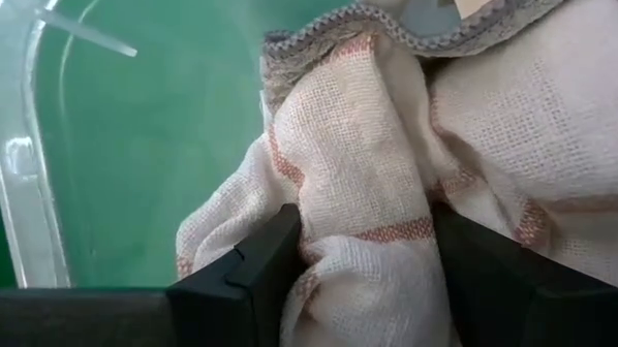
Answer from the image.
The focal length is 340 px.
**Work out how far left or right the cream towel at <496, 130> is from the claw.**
From here, 32 millimetres to the right.

